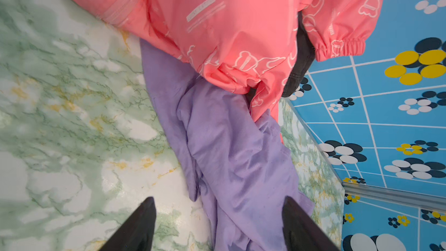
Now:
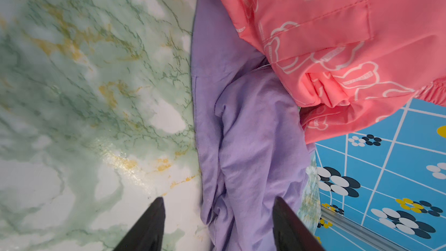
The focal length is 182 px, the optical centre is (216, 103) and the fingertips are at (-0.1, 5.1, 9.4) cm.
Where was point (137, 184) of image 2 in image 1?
[131, 178]
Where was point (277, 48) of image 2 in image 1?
[192, 62]
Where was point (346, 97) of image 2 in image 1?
[250, 76]
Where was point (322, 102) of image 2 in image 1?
[242, 85]
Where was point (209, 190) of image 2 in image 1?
[189, 175]
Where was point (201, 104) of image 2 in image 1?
[163, 115]
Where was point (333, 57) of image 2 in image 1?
[212, 58]
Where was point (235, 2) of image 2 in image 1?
[162, 44]
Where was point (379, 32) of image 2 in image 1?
[220, 38]
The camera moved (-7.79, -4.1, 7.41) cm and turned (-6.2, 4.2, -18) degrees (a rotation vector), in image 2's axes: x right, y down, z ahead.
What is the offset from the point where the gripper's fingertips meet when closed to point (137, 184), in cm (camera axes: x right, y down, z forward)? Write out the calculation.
Match in image 1: (131, 178)
Lens distortion: small
Without the rotation = (131, 178) rotated by (6.2, -4.2, 18) degrees = (101, 127)
Parallax in y = 127 - 184 = -57 px
Pixels from centre = 127 - 103 = 24 px
Depth = (focal length × move down - pixels from centre × move ahead) / parallax = (182 × (-4.1) - 24 × 7.41) / (-57) = (-746.2 - 177.84) / (-57) = -924.04 / (-57) = 16.2 cm
Right of the camera ≈ -7.1 cm
Down from the camera ≈ 6.8 cm
From the fingertips = (right, down, depth) - fingertips = (-7.1, 6.8, 16.2) - (-0.1, 5.1, 9.4) = (-7.0, 1.7, 6.8) cm
Would closing now pinch that exact spot? no
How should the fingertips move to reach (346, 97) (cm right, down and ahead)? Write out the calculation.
Match in image 1: (250, 76)
Lens distortion: small
Without the rotation = (250, 76) rotated by (6.2, -4.2, 18) degrees = (247, 66)
Parallax in x = 247 - 346 = -99 px
Pixels from centre = 247 - 216 = 31 px
Depth = (focal length × move right - pixels from centre × move ahead) / parallax = (182 × (-7.79) - 31 × 7.41) / (-99) = (-1417.78 - 229.71) / (-99) = -1647.49 / (-99) = 16.6 cm
Right of the camera = (x - centre x) × depth / focal length = (346 - 216) × 16.6 / 182 = 11.9 cm
Down from the camera = (y - centre y) × depth / focal length = (97 - 103) × 16.6 / 182 = -0.5 cm
From the fingertips = (right, down, depth) - fingertips = (11.9, -0.5, 16.6) - (-0.1, 5.1, 9.4) = (12.0, -5.6, 7.2) cm
Would closing now pinch that exact spot? no
